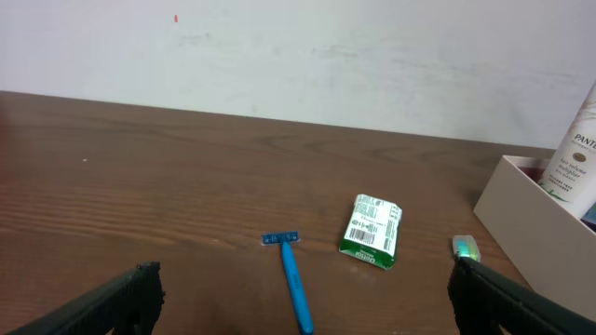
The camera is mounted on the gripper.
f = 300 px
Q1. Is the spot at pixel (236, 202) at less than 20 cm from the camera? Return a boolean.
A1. False

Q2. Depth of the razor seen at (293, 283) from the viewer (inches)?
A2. 10.8 in

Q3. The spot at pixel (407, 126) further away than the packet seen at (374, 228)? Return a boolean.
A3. True

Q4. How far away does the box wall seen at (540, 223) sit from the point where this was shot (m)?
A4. 0.309 m

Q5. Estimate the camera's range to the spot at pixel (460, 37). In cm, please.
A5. 53.9 cm

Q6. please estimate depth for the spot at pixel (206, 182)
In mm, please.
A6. 412 mm

